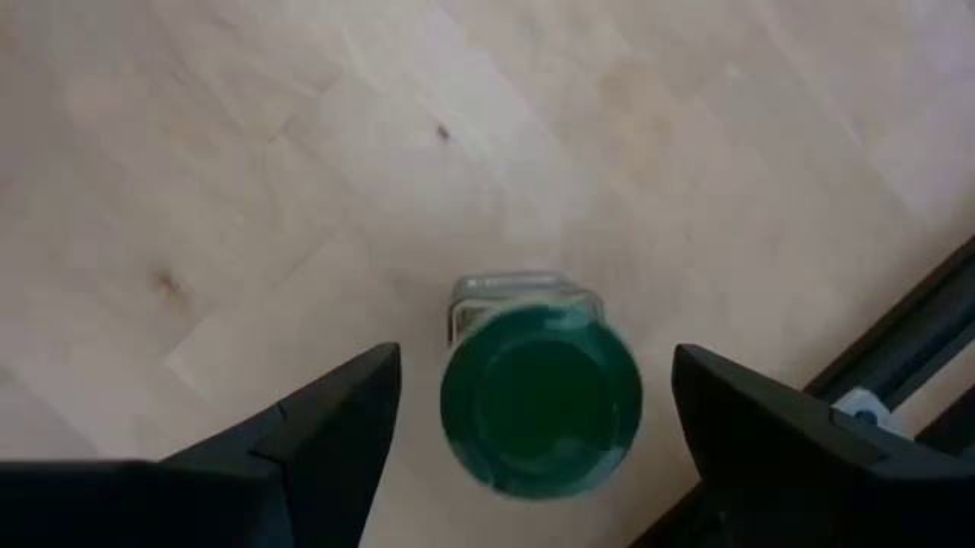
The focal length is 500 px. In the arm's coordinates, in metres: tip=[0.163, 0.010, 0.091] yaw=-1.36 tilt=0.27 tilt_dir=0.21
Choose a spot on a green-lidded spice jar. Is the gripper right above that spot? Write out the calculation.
Green-lidded spice jar: at (543, 399)
Spot straight below the gripper: (537, 360)
Gap right in the picture ≈ 0.000 m
Gap up in the picture ≈ -0.005 m
Picture right, in the arm's axes = (cos(yaw), sin(yaw)) = (cos(-1.36), sin(-1.36)) = (0.209, -0.978)
Picture up, in the arm's axes = (-sin(yaw), cos(yaw)) = (0.978, 0.209)
Move = gap right · picture right + gap up · picture up = 0.000 · (0.209, -0.978) + (-0.005) · (0.978, 0.209) = (-0.005, -0.001) m
Goal = tip + move = (0.163, 0.010) + (-0.005, -0.001) = (0.158, 0.009) m
Distance to move = √((-0.005)² + (-0.001)²) = 0.005 m
Lined up (within 0.02 m)? 0.005 < 0.02, so yes
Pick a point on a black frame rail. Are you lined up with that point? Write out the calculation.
Black frame rail: at (914, 343)
Spot straight below the gripper: (537, 360)
Gap right in the picture ≈ 0.168 m
Gap up in the picture ≈ -0.018 m, after correcting for the viewing angle (in raw pixels, the point is above the landing spot)
Picture right, in the arm's axes = (cos(yaw), sin(yaw)) = (cos(-1.36), sin(-1.36)) = (0.209, -0.978)
Picture up, in the arm's axes = (-sin(yaw), cos(yaw)) = (0.978, 0.209)
Move = gap right · picture right + gap up · picture up = 0.168 · (0.209, -0.978) + (-0.018) · (0.978, 0.209) = (0.018, -0.168) m
Goal = tip + move = (0.163, 0.010) + (0.018, -0.168) = (0.181, -0.158) m
Distance to move = √(0.018² + (-0.168)²) = 0.169 m
Lined up (within 0.02 m)? 0.169 ≥ 0.02, so no
